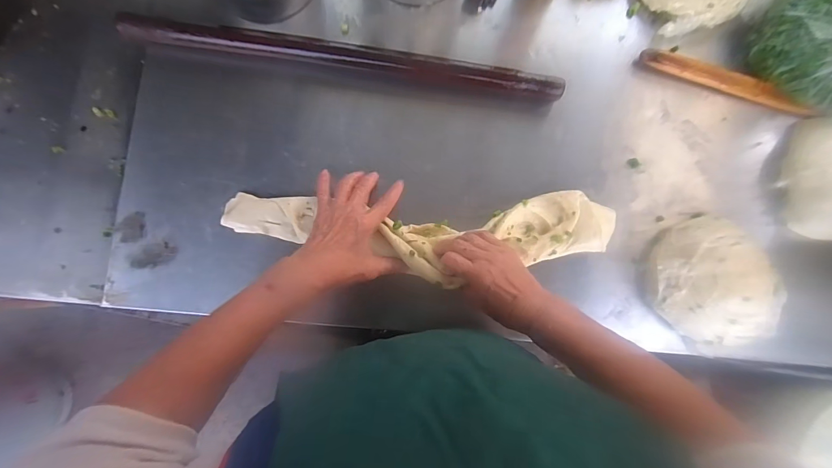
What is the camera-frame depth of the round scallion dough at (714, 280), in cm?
51.9
